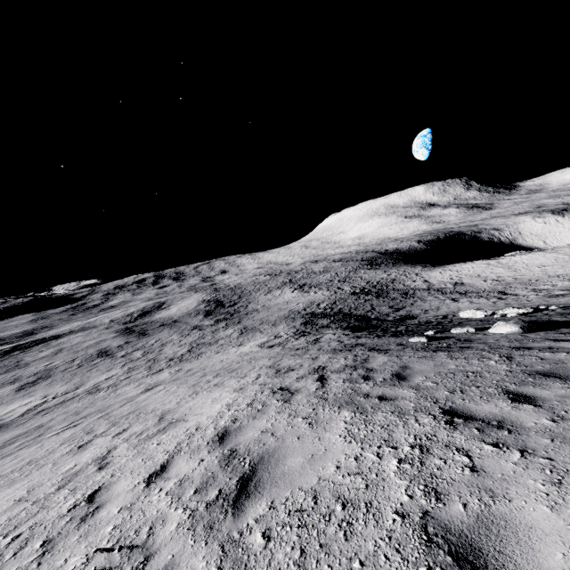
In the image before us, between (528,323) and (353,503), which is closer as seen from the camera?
(353,503)

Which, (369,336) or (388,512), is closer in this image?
(388,512)

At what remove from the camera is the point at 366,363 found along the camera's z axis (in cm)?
808

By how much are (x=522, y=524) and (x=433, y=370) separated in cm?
429

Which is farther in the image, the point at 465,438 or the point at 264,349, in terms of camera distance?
the point at 264,349

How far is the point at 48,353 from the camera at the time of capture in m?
42.2

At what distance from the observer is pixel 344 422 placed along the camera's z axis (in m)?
4.67

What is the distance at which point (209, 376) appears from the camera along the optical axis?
13141mm

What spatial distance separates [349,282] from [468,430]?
53605 mm

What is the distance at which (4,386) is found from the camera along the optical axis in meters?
29.3

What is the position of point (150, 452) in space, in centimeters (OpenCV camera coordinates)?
(-272, 338, 574)

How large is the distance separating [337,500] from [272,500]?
2.65ft

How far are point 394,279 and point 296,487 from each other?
168ft

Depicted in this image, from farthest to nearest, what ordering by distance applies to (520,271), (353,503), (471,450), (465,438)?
(520,271)
(465,438)
(471,450)
(353,503)

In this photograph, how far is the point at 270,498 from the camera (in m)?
3.41

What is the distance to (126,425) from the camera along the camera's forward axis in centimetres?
862

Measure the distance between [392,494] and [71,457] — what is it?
7961 millimetres

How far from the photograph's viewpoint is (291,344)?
18.7 metres

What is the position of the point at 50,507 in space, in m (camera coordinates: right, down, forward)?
(-3.92, 3.71, 4.76)

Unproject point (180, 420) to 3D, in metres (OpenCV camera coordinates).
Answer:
(-2.67, 3.47, 7.28)

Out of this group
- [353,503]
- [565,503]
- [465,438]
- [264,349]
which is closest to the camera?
[565,503]

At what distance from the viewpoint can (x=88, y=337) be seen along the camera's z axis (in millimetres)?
48688

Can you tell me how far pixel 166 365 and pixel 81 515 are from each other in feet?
64.3
